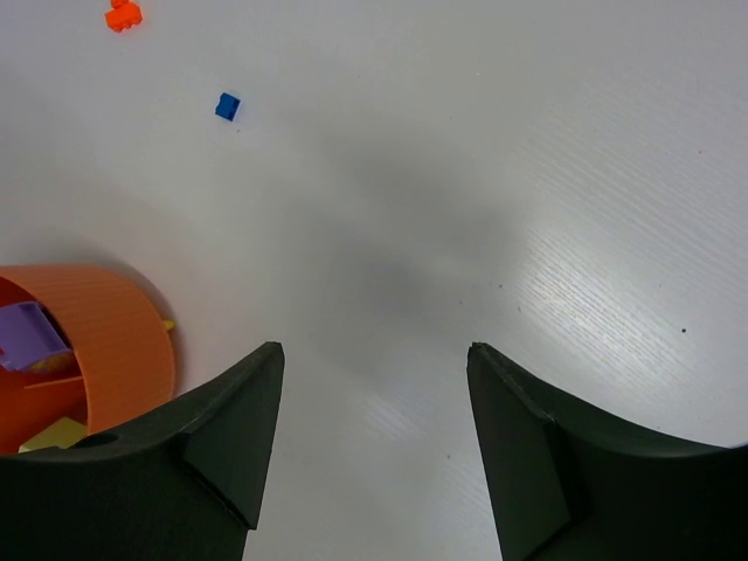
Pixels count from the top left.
Operator: To find the orange lego at column 115, row 20 in a copy of this photo flipped top-to-bottom, should you look on the right or left? Answer in JSON.
Robot: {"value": "left"}
Operator: Compared with the right side of the image, does the left side show less or more of the small blue lego at column 227, row 108? Answer in JSON.
Robot: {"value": "more"}
Operator: Would a rightward sideways sweep of the gripper, in the camera's view, be the direction that could clip the orange lego at column 115, row 20? Answer in JSON.
Robot: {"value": "no"}
